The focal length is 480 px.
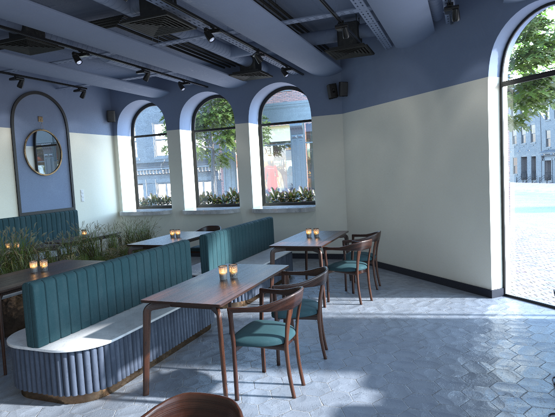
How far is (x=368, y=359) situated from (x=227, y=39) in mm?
4480

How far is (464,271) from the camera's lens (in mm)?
6317

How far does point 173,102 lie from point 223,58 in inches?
71.9

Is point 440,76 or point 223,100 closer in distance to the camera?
point 440,76

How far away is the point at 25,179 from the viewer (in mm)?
8531

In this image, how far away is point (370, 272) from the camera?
771 cm

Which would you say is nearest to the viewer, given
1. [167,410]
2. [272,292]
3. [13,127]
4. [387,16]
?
[167,410]

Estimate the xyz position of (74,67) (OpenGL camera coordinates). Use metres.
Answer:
(-3.91, 2.72, -9.25)

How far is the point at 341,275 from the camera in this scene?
762cm

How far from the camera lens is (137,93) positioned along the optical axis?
9491 mm

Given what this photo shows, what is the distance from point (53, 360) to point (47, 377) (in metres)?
0.15

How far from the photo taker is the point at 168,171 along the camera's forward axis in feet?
35.5

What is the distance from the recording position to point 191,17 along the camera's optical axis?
5.48 meters

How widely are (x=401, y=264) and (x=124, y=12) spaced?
206 inches

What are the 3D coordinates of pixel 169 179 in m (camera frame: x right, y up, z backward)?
(-2.42, 0.64, -10.82)

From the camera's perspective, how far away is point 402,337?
4.71 m

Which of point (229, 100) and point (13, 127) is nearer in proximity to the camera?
point (13, 127)

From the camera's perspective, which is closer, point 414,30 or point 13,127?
point 414,30

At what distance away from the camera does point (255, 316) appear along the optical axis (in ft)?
18.6

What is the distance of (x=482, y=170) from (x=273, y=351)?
135 inches

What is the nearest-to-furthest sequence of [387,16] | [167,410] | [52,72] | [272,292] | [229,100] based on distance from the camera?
[167,410], [272,292], [387,16], [52,72], [229,100]

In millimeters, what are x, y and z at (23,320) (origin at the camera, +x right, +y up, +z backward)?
(-2945, -1295, -5563)

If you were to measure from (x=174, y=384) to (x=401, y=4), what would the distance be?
4361mm
